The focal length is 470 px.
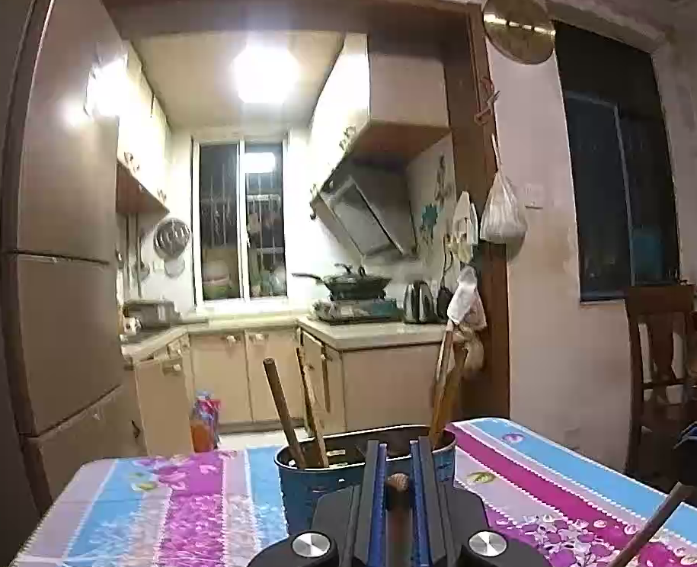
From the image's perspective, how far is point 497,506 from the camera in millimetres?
494

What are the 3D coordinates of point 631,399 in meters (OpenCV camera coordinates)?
(1.258, 0.501, 1.779)

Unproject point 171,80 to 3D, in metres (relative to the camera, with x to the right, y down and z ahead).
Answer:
(-1.137, -1.294, 2.632)

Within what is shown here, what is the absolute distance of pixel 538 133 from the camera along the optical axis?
1.705 m

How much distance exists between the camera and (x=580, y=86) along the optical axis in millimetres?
1871

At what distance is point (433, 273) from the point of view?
2.264m

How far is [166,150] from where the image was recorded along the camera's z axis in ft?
10.641

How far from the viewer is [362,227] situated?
2.855 m

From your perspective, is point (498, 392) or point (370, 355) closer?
point (498, 392)

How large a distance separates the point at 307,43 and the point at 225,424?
252.2cm

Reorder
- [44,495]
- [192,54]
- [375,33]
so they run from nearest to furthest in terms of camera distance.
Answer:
[44,495] → [375,33] → [192,54]

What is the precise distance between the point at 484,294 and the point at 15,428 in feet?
5.089

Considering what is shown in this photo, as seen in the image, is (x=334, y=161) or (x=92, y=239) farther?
(x=334, y=161)

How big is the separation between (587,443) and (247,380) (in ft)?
7.360

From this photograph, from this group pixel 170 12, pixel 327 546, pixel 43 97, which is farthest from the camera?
pixel 170 12

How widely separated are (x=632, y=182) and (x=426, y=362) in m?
1.339

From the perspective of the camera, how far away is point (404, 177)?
2557mm

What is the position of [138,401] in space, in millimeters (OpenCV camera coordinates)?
(-827, 435, 1658)

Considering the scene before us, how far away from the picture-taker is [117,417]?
3.784ft

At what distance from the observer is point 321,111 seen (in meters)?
2.973

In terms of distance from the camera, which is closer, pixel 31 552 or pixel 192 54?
pixel 31 552

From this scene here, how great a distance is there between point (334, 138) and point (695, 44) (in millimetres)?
2166

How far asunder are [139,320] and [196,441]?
912 mm
